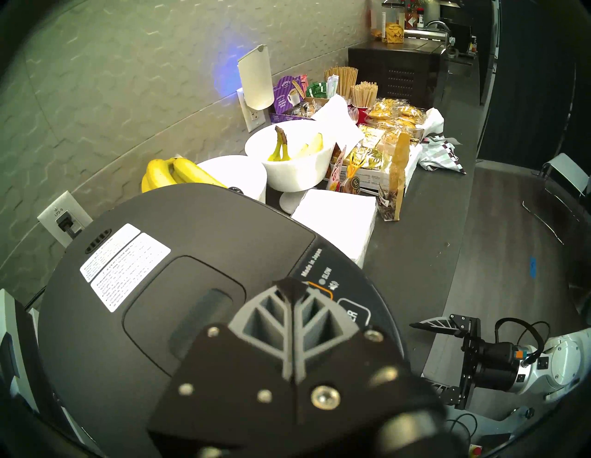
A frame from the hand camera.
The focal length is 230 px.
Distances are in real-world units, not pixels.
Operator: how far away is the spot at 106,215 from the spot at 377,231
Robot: 21.3 inches.
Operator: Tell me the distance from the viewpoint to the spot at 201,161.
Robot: 21.3 inches.
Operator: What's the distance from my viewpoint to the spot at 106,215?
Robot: 7.7 inches.
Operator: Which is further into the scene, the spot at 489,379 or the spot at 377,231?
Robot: The spot at 377,231.
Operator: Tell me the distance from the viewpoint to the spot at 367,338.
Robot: 2.9 inches.
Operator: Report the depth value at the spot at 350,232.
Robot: 18.1 inches.
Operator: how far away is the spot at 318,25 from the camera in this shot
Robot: 26.7 inches.
